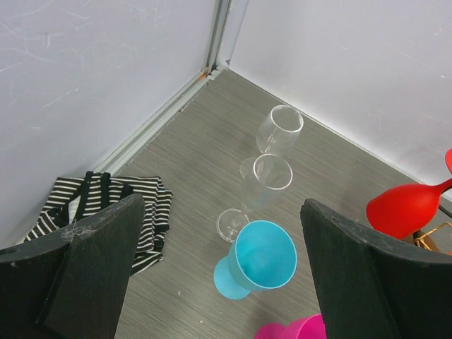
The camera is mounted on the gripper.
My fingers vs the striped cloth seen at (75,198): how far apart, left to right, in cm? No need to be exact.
Left 26 centimetres
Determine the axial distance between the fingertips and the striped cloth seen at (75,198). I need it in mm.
About 182 millimetres
